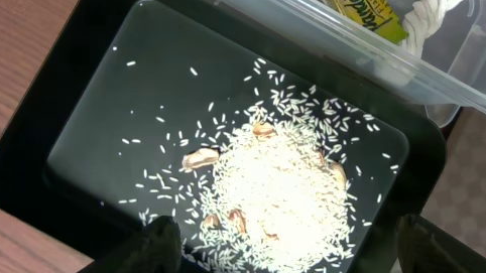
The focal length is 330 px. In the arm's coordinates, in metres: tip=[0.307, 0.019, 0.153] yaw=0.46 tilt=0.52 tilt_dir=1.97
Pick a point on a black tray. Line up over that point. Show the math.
Black tray: at (51, 192)
Spot straight below the gripper: (276, 172)
Error right in the image ≈ -0.174 m
Error up in the image ≈ -0.018 m
Image right, in the arm's axes = (cos(yaw), sin(yaw)) = (cos(0.46), sin(0.46)) = (0.896, 0.444)
Image up, in the arm's axes = (-sin(yaw), cos(yaw)) = (-0.444, 0.896)
Move = error right × image right + error up × image up = -0.174 × (0.896, 0.444) + (-0.018) × (-0.444, 0.896) = (-0.148, -0.093) m
Target = tip + move = (0.307, 0.019) + (-0.148, -0.093) = (0.159, -0.074) m
Length of the move = √((-0.148)² + (-0.093)²) = 0.175 m
Lined up already (within 0.02 m)? 0.175 ≥ 0.02, so no
